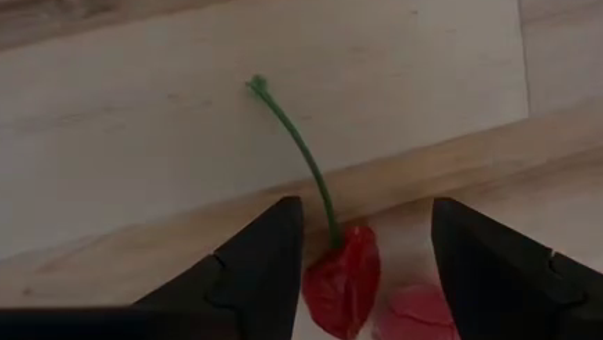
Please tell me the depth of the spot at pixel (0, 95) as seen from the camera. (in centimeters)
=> I'd say 9.6 cm.
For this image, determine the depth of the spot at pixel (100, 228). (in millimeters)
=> Maybe 107 mm.
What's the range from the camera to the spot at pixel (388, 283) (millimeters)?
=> That's 118 mm.
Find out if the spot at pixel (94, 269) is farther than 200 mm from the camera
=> no
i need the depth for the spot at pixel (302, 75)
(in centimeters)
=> Estimated at 9.9 cm.
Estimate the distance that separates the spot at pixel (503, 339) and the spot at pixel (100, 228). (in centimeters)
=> Around 8.8 cm, point to point.
